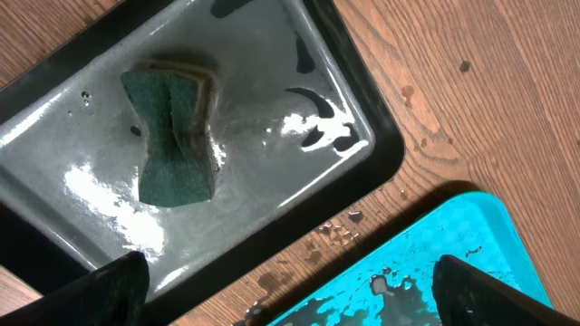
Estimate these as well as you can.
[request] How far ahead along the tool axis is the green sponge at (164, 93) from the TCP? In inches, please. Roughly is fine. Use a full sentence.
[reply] In the pointing direction, the distance still to close between the jaws and the green sponge is 4 inches.
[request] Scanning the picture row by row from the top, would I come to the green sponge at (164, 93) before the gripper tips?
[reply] Yes.
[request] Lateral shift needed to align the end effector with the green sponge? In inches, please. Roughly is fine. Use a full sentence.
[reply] Compared with the fingertips, the green sponge sits off to the side by 3 inches left.
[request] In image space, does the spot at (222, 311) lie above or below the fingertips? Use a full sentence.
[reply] In the frame, the spot at (222, 311) is below the fingertips.
